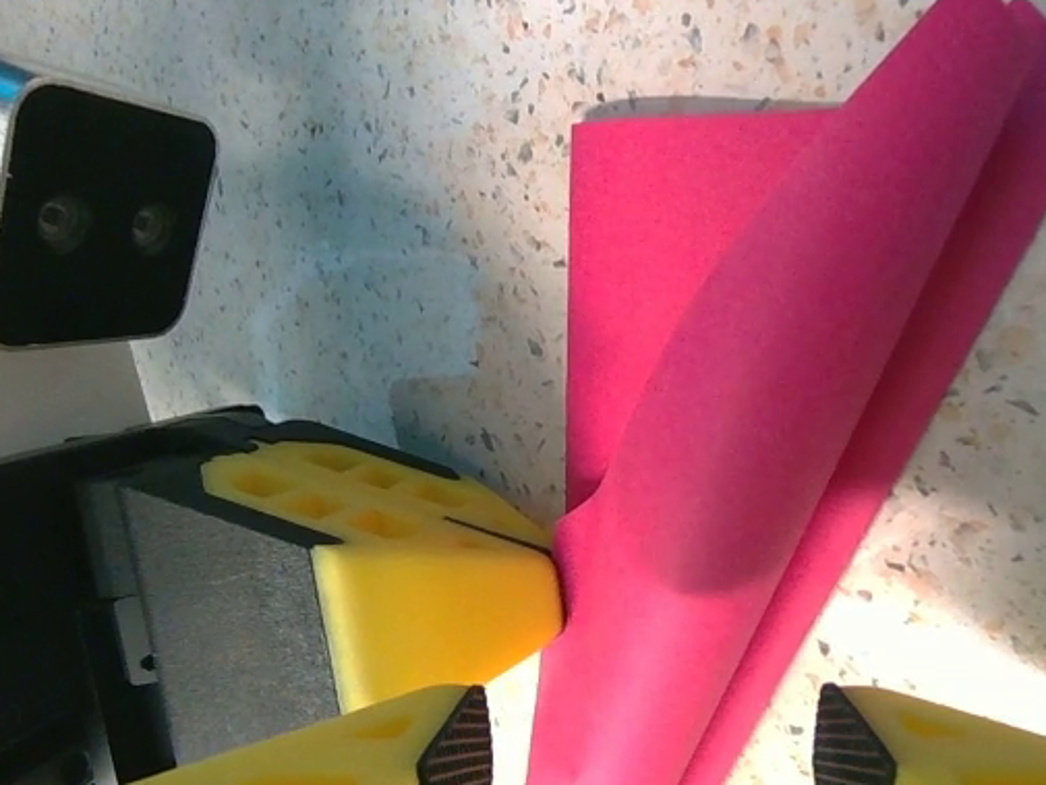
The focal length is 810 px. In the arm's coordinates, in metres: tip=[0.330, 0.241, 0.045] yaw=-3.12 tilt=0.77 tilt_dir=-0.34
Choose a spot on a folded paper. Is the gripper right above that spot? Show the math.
Folded paper: at (804, 334)
Spot straight below the gripper: (808, 625)
Error right in the image ≈ 0.006 m
Error up in the image ≈ 0.044 m
Image right, in the arm's axes = (cos(yaw), sin(yaw)) = (cos(-3.12), sin(-3.12)) = (-1.000, -0.022)
Image up, in the arm's axes = (-sin(yaw), cos(yaw)) = (0.022, -1.000)
Move = error right * image right + error up * image up = 0.006 * (-1.000, -0.022) + 0.044 * (0.022, -1.000) = (-0.005, -0.044) m
Target = tip + move = (0.330, 0.241) + (-0.005, -0.044) = (0.325, 0.197) m
Length of the move = sqrt((-0.005)^2 + (-0.044)^2) = 0.044 m
Lined up (within 0.02 m)? 0.044 >= 0.02, so no
